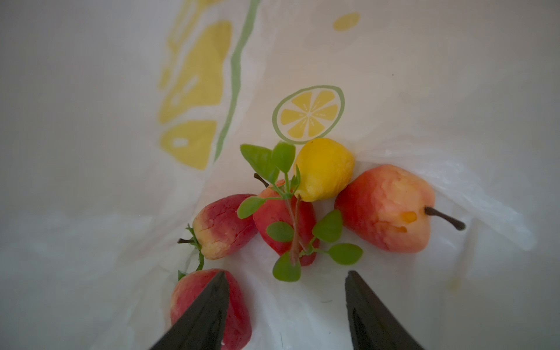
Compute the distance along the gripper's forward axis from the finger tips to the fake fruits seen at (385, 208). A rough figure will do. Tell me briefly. Approx. 0.04 metres.
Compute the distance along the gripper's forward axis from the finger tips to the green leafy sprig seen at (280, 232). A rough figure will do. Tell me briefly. Approx. 0.06 metres.
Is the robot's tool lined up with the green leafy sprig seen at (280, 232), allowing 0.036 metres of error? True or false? True
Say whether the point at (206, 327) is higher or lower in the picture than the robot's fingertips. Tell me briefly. In the picture, the point at (206, 327) appears lower than the robot's fingertips.
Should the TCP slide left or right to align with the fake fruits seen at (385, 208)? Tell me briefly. I'm going with right.
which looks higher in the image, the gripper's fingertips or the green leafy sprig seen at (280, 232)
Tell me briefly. In the image, the green leafy sprig seen at (280, 232) appears higher than the gripper's fingertips.
